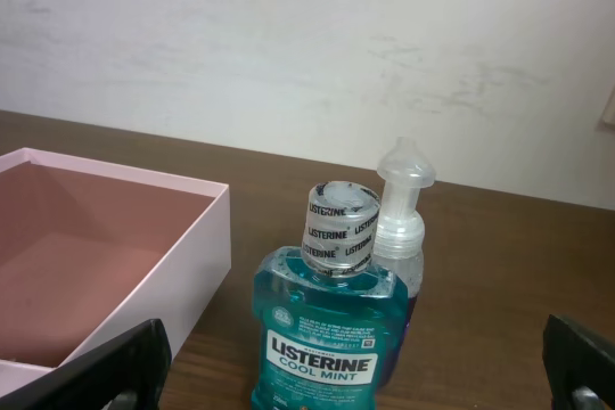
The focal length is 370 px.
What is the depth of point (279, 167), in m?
0.59
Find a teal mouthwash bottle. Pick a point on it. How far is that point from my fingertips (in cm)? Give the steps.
Where the fingertips would meet: at (345, 339), depth ≈ 9.5 cm
Teal mouthwash bottle: at (330, 300), depth ≈ 16.1 cm
Forward = object depth - fingertip depth = 16.1 - 9.5 = 6.6 cm
Right of the fingertips ≈ -0.7 cm
Down from the fingertips ≈ 0.7 cm
Straight-line distance = √(forward² + right² + down²) = √(6.6² + (-0.7)² + 0.7²) = 6.7 cm
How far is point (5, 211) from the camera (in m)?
0.32
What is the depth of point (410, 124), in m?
0.59
